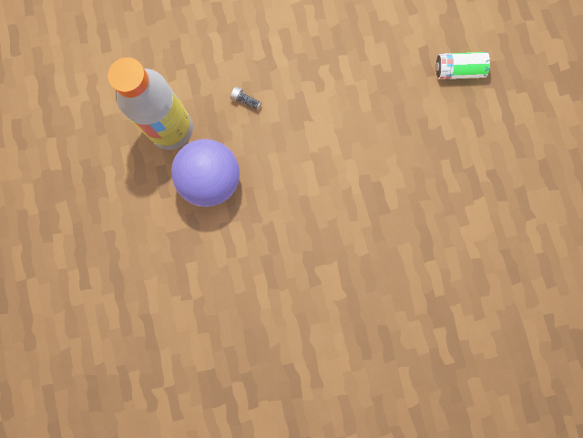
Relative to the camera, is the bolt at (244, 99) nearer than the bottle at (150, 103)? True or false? false
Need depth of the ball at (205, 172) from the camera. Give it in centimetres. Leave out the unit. 49.6
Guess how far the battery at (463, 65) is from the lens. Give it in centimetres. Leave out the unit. 54.2
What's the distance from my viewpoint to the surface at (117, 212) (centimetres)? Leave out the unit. 56.2
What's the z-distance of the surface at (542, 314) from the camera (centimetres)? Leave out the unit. 52.2
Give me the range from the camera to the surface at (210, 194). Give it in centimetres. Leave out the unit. 50.6
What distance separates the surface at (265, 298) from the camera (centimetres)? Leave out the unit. 53.9
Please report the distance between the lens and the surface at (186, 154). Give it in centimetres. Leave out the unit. 50.3
